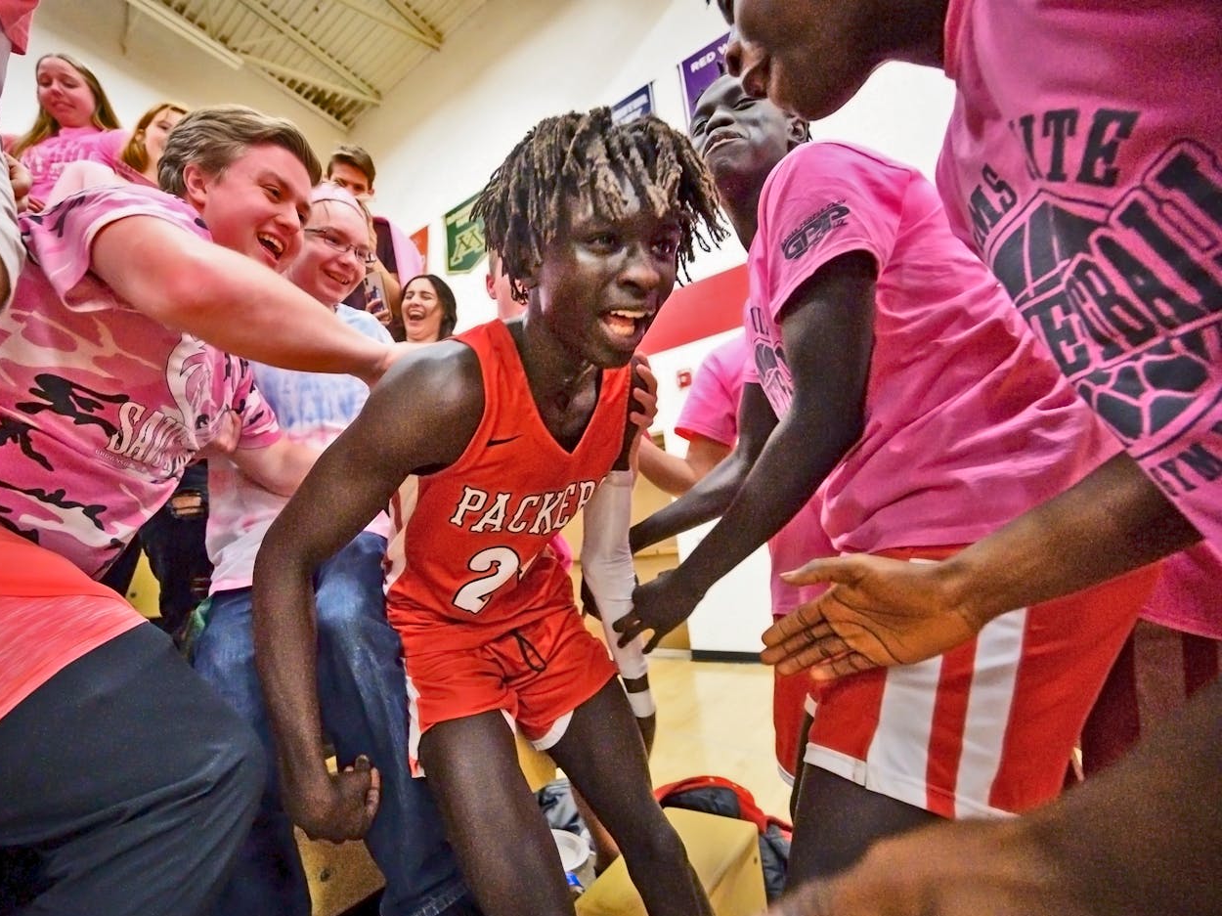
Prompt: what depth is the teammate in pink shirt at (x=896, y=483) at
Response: Depth: 1032 millimeters.

